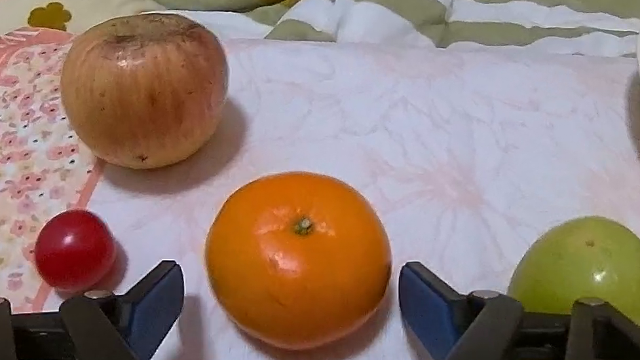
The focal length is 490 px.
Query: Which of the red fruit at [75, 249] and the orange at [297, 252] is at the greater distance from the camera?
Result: red fruit
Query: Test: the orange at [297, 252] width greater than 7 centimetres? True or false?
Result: False
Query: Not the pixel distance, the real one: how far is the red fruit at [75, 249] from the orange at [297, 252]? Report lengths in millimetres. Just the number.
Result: 83
